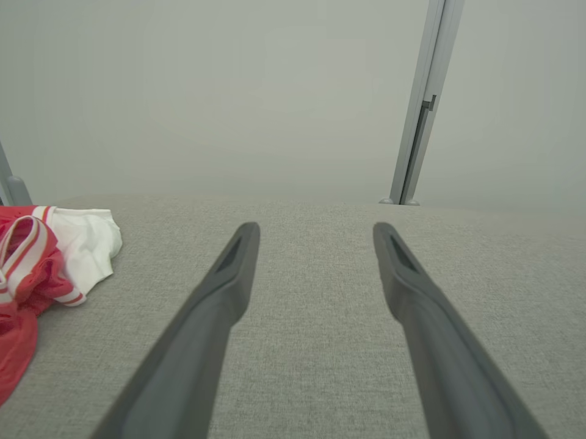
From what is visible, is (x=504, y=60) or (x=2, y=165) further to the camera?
(x=2, y=165)

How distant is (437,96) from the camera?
0.625 meters

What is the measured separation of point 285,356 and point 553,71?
0.795 metres

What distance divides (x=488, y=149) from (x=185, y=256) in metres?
0.712

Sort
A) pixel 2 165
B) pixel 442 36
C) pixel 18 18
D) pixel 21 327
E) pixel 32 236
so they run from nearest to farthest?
pixel 21 327, pixel 32 236, pixel 442 36, pixel 18 18, pixel 2 165

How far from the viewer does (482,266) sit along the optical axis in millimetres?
308

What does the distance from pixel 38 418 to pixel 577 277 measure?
19.05 inches

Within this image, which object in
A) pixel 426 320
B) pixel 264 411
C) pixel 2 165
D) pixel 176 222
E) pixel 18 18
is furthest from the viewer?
pixel 2 165

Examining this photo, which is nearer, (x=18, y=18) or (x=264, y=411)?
(x=264, y=411)

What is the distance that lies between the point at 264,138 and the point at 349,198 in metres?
0.261

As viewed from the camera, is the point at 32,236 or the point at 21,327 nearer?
the point at 21,327

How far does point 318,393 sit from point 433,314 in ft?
0.537

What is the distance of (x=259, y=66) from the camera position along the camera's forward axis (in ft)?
2.065

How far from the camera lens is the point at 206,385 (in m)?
0.067

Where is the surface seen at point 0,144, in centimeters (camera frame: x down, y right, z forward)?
(-18.5, -71.6, 76.7)

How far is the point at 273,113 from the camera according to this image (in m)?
0.676

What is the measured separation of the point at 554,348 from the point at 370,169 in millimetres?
557

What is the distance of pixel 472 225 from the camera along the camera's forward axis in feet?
1.289

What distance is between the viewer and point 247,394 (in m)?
0.200

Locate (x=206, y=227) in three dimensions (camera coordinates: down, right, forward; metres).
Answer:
(0.010, -0.105, 0.378)

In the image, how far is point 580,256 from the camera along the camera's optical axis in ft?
1.083

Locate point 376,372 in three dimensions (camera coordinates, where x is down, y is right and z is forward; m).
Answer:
(0.109, 0.060, 0.209)

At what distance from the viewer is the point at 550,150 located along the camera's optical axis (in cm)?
65.5
